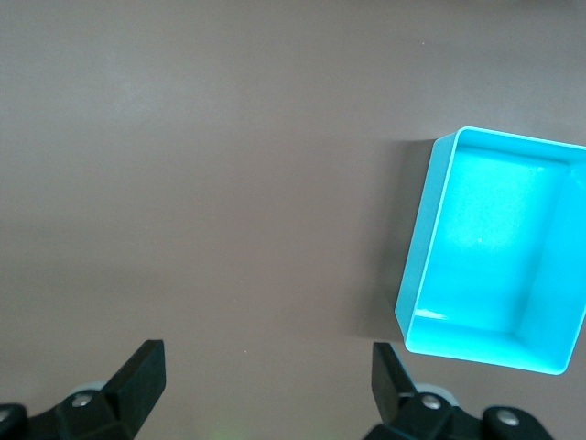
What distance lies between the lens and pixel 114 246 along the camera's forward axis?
0.586 meters

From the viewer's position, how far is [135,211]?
0.575 meters

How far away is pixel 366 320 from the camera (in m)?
0.606

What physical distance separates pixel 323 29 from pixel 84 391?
545mm

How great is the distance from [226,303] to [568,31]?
67.4 centimetres

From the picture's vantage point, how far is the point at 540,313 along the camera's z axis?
556 millimetres

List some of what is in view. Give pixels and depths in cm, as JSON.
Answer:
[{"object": "brown table", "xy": [201, 183], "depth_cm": 56.6}]

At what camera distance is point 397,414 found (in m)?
0.102

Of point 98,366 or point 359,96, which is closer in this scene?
point 359,96

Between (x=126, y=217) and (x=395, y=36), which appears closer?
(x=395, y=36)

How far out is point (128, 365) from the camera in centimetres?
12.6

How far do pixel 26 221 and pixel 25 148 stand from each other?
0.118 meters

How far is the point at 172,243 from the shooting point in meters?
0.584

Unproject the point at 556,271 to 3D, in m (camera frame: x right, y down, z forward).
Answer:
(0.403, 0.078, 0.541)

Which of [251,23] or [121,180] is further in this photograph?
[121,180]

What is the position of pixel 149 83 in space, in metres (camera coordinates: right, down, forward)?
(-0.223, -0.210, 0.539)

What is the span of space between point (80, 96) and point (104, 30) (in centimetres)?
10.6

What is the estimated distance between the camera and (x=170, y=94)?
1.777 ft
